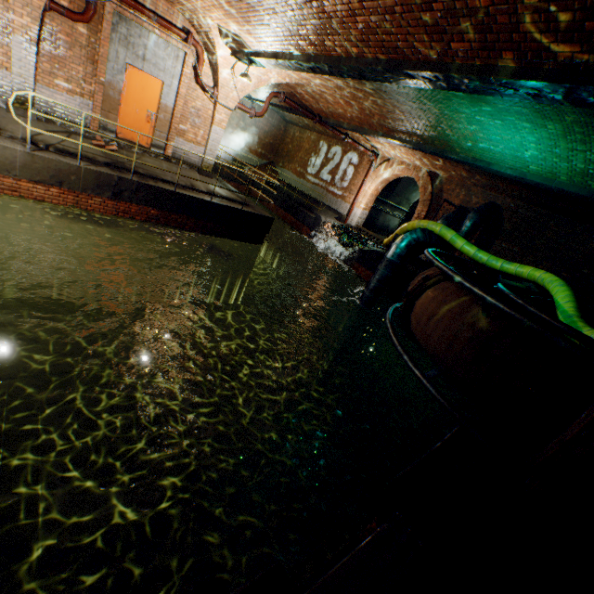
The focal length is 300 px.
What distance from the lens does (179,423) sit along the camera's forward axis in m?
8.62

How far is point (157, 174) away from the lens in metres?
9.99

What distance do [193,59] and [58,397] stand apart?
11.0 m

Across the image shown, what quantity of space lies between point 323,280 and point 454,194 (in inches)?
297

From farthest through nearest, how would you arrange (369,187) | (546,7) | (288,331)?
(369,187) → (288,331) → (546,7)

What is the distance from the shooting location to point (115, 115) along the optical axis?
9375 millimetres

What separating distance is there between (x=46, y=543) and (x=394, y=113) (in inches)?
516

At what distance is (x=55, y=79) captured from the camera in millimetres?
8320

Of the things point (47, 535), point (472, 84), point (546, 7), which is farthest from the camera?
point (47, 535)

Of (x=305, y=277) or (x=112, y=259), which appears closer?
(x=112, y=259)

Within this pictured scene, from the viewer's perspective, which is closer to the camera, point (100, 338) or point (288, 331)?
point (100, 338)

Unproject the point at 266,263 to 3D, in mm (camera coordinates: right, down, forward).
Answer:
(-2044, -2296, 20125)

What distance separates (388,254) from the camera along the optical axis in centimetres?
1013

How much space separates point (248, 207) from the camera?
12.1 meters

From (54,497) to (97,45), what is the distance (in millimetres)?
11465

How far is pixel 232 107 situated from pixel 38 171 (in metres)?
6.58

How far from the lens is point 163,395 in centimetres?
922

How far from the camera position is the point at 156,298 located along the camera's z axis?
11.3 m

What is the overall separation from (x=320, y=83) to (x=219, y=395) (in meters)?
10.8

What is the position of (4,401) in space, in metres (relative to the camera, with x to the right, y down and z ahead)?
(-7.01, 2.50, 7.11)

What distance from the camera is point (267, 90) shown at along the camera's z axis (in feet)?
47.8

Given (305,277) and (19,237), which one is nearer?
(19,237)

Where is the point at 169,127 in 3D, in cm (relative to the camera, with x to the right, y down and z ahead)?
(-445, -591, 1036)
